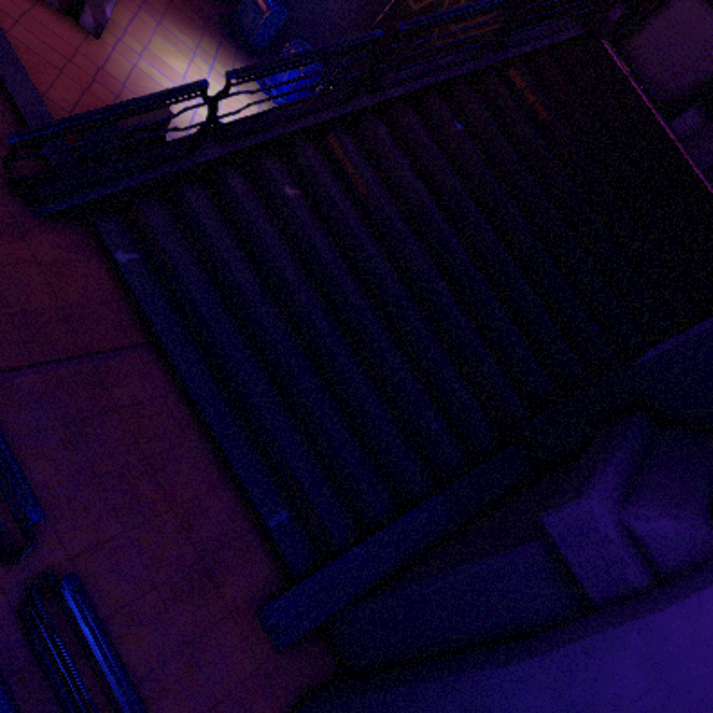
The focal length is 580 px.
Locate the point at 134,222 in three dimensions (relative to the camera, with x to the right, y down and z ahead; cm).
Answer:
(-332, -195, 848)

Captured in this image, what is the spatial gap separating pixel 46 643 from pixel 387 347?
597 centimetres

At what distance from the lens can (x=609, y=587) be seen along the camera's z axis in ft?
16.6

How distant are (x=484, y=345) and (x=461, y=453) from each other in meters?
1.87

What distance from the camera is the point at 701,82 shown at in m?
16.5

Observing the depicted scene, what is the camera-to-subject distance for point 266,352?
27.5 feet

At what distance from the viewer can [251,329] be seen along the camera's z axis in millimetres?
8451

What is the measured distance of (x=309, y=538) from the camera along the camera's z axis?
25.3 feet

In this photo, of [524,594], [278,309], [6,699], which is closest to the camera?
[6,699]

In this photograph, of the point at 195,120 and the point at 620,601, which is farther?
the point at 195,120

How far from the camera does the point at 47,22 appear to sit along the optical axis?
992cm

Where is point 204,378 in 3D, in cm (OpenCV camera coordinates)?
(-216, 33, 793)

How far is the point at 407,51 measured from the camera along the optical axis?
1488cm

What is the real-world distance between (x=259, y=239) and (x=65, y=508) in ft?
16.1

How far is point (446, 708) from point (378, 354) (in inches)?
198

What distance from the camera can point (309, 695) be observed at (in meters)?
6.37

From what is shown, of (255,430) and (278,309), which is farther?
(278,309)

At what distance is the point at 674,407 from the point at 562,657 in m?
4.35

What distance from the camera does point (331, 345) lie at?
8569 millimetres

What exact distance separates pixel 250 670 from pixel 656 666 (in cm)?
409

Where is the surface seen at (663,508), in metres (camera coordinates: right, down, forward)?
(2.68, 1.38, 5.37)

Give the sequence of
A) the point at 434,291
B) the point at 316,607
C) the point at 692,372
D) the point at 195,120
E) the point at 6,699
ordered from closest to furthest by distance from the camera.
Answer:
the point at 6,699, the point at 316,607, the point at 692,372, the point at 434,291, the point at 195,120
